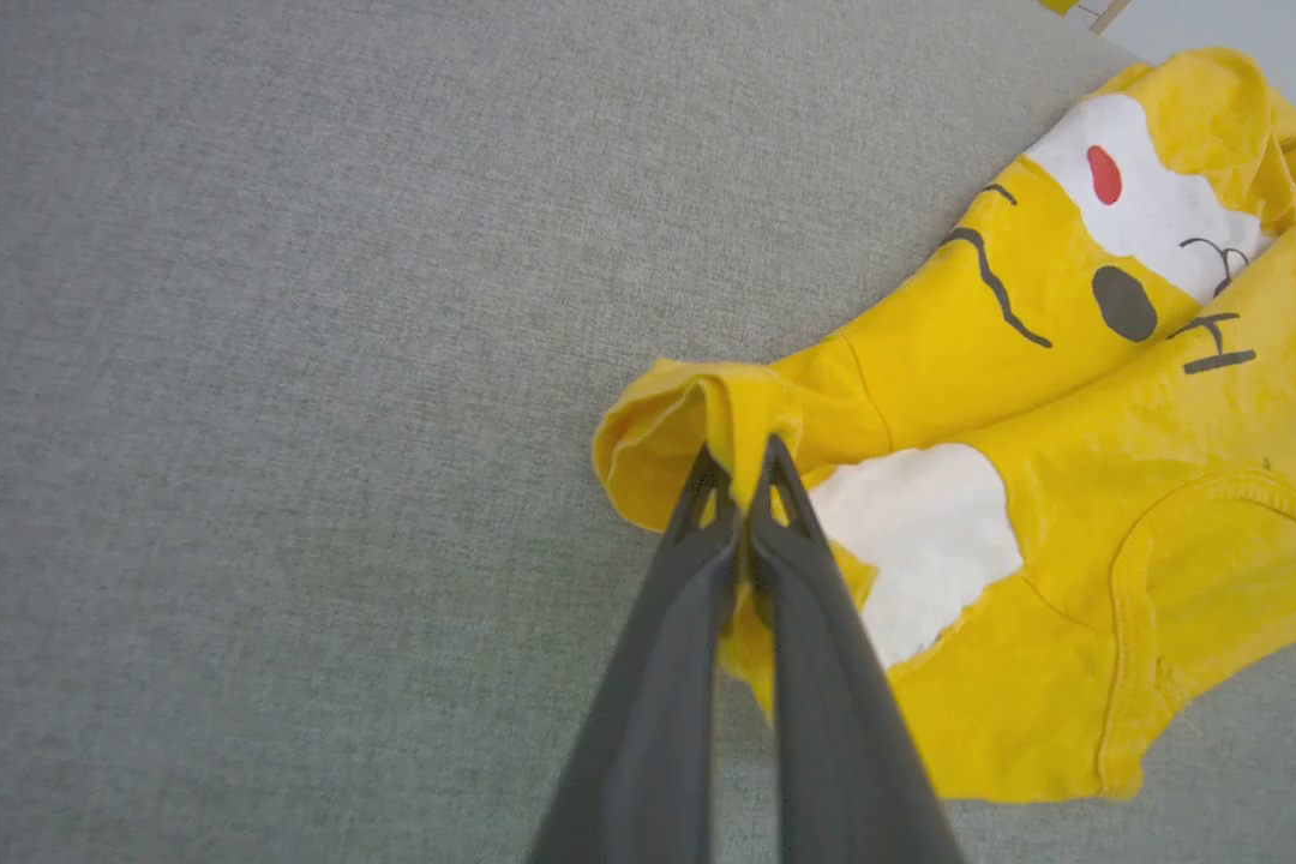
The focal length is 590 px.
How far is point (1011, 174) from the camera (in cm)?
22.0
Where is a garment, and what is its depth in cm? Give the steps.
Position in the image: (1097, 480)
Opposite edges: (945, 240), (1219, 682)
Span in pixels = √((1219 − 945)² + (682 − 240)²) = 520 px
Actual span ≈ 17.1 cm
Distance from the camera = focal length × actual span / span in pixels = 590 × 17.1 / 520 = 19.4 cm
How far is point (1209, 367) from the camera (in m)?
0.207
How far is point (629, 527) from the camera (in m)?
0.147
